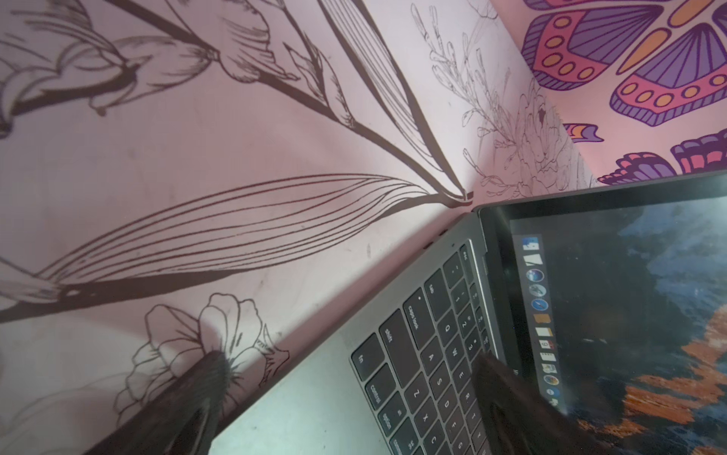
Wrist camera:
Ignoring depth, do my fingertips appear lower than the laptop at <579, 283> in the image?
Yes.
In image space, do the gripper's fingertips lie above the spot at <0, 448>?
Yes.
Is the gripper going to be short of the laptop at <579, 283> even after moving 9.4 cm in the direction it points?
No
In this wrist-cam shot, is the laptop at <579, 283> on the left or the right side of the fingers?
Relative to the end effector, the laptop at <579, 283> falls on the right.
